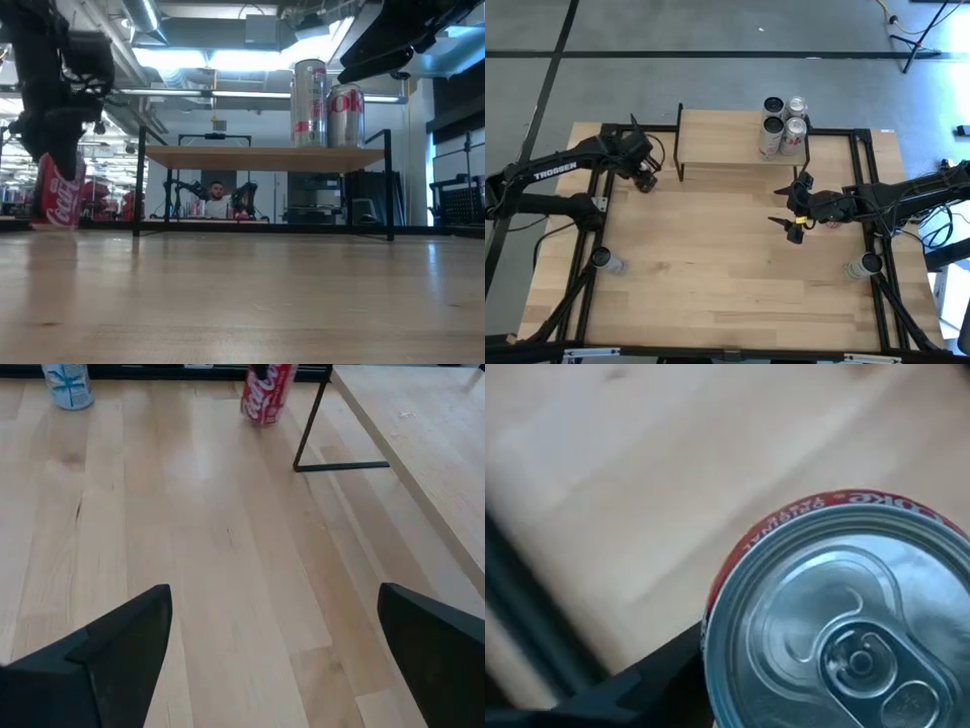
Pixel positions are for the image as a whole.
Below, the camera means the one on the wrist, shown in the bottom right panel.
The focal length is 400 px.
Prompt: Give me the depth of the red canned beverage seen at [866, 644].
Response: 7.3 centimeters

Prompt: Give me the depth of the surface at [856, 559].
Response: 7.7 centimeters

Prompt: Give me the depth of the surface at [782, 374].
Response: 20.1 centimeters

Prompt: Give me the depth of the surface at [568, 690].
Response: 21.5 centimeters

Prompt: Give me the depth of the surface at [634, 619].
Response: 22.3 centimeters

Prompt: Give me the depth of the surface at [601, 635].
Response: 22.7 centimeters

